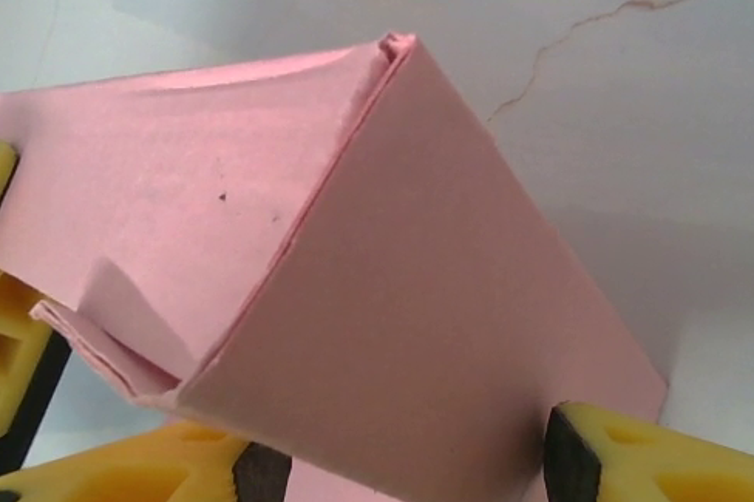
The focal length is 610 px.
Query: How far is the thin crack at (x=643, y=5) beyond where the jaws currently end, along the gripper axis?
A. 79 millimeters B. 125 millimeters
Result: A. 79 millimeters
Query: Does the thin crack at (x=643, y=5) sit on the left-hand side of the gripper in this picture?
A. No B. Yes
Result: A. No
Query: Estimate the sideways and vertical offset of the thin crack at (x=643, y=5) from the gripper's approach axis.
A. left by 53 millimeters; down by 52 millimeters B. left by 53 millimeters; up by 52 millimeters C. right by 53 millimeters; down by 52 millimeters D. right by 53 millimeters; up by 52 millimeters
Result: D. right by 53 millimeters; up by 52 millimeters
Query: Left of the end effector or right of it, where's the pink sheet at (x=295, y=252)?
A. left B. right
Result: A. left
